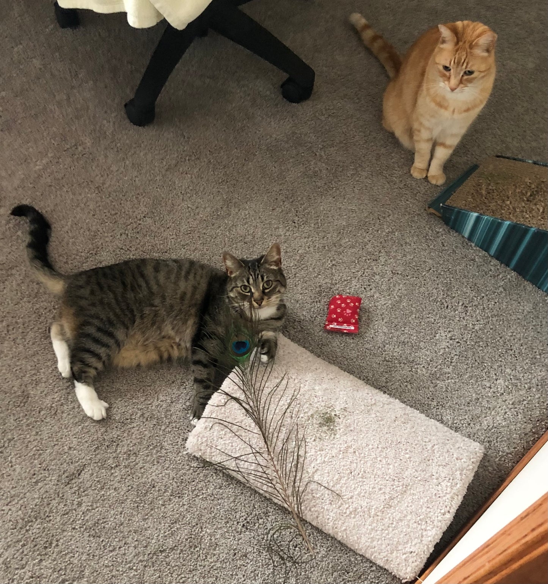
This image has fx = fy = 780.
How broad is the beige carpeted cat scratcher @ column 359, row 460?
=> 0.25 metres
Seen from the camera, which is farther off, the red catnip pouch or the beige carpeted cat scratcher @ column 359, row 460?
=> the red catnip pouch
Would the red catnip pouch make it through a 0.1 metres-wide passage? (yes/no)
=> yes
